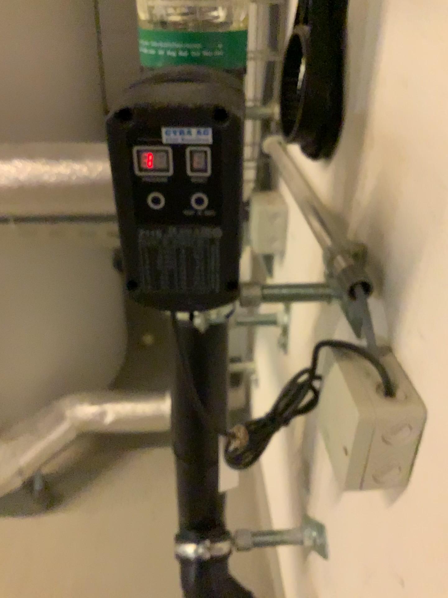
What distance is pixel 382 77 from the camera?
0.40 meters

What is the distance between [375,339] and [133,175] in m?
0.26

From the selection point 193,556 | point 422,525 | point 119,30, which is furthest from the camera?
point 119,30

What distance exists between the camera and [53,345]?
1.29m

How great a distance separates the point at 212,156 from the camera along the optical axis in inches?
10.6

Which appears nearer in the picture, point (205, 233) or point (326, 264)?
point (205, 233)

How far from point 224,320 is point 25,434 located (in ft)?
2.65

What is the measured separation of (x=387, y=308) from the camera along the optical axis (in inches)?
15.9

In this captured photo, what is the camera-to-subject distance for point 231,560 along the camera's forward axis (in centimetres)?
111

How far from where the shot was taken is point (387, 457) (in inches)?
14.3

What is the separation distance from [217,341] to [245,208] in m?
0.21

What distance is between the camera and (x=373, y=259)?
1.41 feet

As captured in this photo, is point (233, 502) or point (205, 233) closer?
point (205, 233)

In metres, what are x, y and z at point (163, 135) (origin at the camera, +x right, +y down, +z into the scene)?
(-0.03, -0.08, 0.27)

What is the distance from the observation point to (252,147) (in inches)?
30.7

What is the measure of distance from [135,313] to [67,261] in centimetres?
43

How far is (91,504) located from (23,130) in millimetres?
845

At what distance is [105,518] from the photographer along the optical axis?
116cm

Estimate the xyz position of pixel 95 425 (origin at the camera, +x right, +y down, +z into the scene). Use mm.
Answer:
(-301, 313, 1204)

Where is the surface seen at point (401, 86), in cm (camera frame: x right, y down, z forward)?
(13, -15, 37)

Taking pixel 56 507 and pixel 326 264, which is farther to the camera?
pixel 56 507

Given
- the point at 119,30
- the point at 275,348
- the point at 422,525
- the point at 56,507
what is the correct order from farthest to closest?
1. the point at 119,30
2. the point at 56,507
3. the point at 275,348
4. the point at 422,525

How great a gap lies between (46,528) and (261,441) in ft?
2.95
